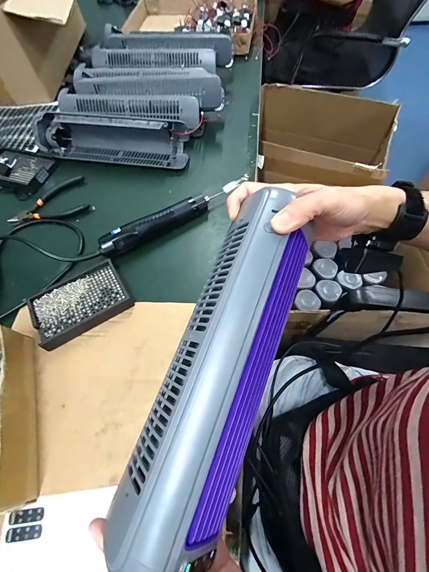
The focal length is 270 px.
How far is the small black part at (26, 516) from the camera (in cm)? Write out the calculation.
Opposite edges: (8, 518), (44, 513)
True size ≈ 4.0 cm
Size in the image = √((44 - 8)² + (518 - 513)²) = 36 px
Depth = focal length × true size / size in the image = 270 × 4.0 / 36 = 30.0 cm
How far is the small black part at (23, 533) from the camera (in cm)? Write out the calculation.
Opposite edges: (5, 536), (41, 531)
True size ≈ 4.0 cm
Size in the image = √((41 - 5)² + (536 - 531)²) = 36 px
Depth = focal length × true size / size in the image = 270 × 4.0 / 36 = 30.0 cm
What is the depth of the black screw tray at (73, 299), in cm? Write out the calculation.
Opposite edges: (33, 327), (123, 281)
True size ≈ 15.3 cm
Size in the image = √((123 - 33)² + (327 - 281)²) = 101 px
Depth = focal length × true size / size in the image = 270 × 15.3 / 101 = 40.9 cm
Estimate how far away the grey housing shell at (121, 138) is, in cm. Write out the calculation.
Opposite edges: (34, 132), (184, 147)
True size ≈ 30.9 cm
Size in the image = √((184 - 34)² + (147 - 132)²) = 151 px
Depth = focal length × true size / size in the image = 270 × 30.9 / 151 = 55.3 cm
